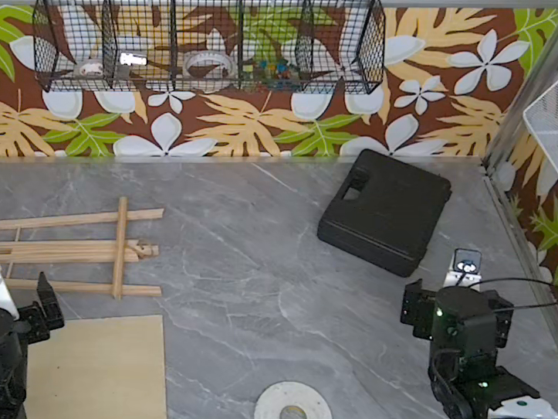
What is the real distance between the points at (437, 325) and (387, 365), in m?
0.28
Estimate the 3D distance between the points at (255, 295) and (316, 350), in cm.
14.3
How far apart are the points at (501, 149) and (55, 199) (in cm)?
95.7
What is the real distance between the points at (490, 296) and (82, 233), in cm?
72.0
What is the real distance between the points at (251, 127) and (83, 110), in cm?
35.5
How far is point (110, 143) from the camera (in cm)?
124.1
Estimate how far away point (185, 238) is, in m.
1.10
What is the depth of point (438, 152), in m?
1.26
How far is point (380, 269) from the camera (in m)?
1.05
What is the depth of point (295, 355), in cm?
95.7
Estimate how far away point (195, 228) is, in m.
1.12
